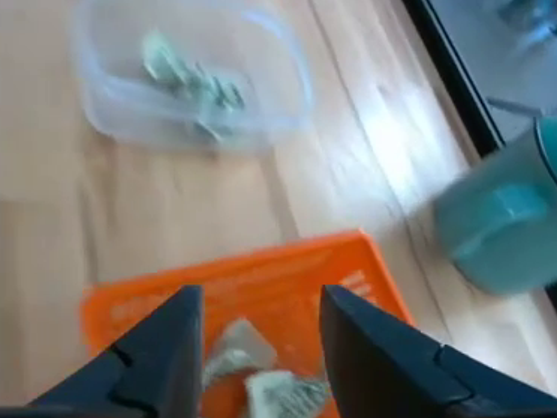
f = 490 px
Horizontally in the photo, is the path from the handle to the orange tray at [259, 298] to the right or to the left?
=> left
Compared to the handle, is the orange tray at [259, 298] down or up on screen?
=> down
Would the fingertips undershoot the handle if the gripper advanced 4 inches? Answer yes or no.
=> yes
